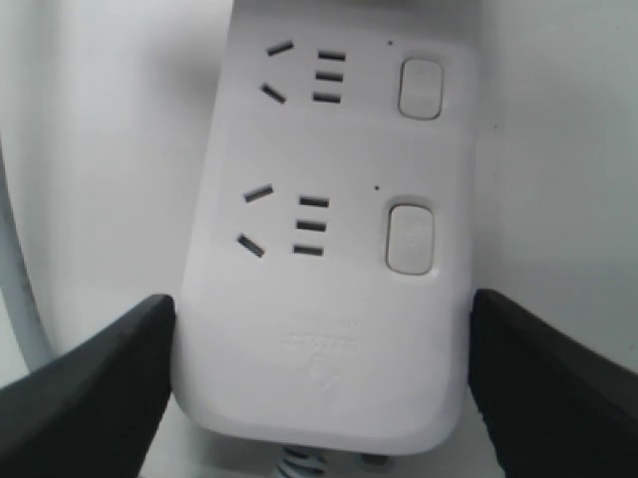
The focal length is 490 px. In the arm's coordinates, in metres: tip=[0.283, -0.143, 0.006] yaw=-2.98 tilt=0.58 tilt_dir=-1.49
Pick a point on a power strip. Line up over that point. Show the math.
Power strip: pixel (324, 306)
Going straight down, the gripper lands at: (324, 347)
Error right in the image ≈ 0.000 m
Error up in the image ≈ 0.010 m
Image right, in the arm's axes = (cos(yaw), sin(yaw)) = (cos(-2.98), sin(-2.98)) = (-0.987, -0.161)
Image up, in the arm's axes = (-sin(yaw), cos(yaw)) = (0.161, -0.987)
Move = error right × image right + error up × image up = 0.000 × (-0.987, -0.161) + 0.010 × (0.161, -0.987) = (0.002, -0.010) m
New position = tip + move = (0.283, -0.143) + (0.002, -0.010) = (0.285, -0.153) m
Distance to move = √(0.002² + (-0.010)²) = 0.010 m
Lined up before moving (within 0.02 m)? 0.010 < 0.02, so yes
